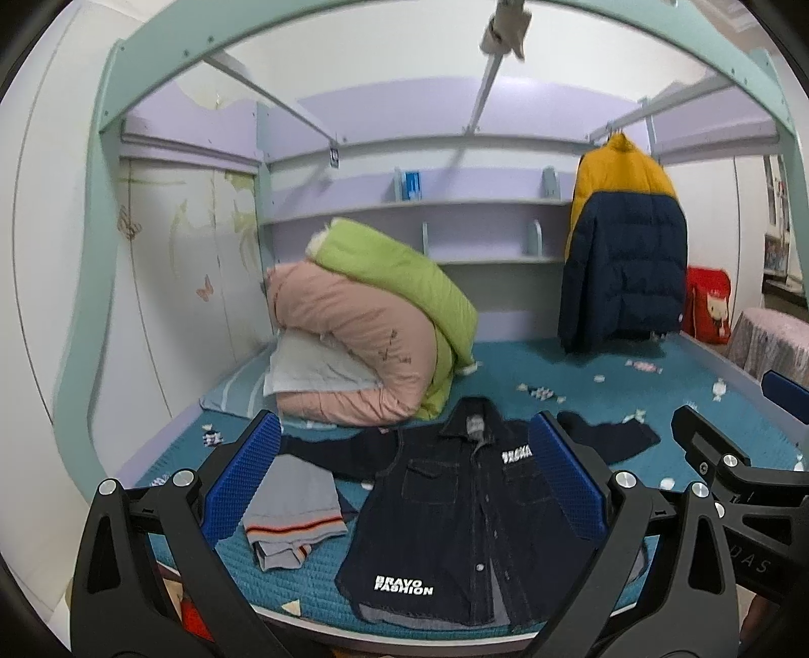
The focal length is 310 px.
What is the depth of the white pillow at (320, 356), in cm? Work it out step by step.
Actual size ≈ 15.3 cm
Edge pixels: (319, 337), (322, 390)
Size in pixels = √((322 − 319)² + (390 − 337)²) = 53 px
Distance from the camera = focal length × actual size ÷ size in pixels = 310 × 15.3 ÷ 53 = 89.5 cm
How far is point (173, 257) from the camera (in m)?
0.763
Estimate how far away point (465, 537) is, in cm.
47.0
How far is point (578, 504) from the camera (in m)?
0.071
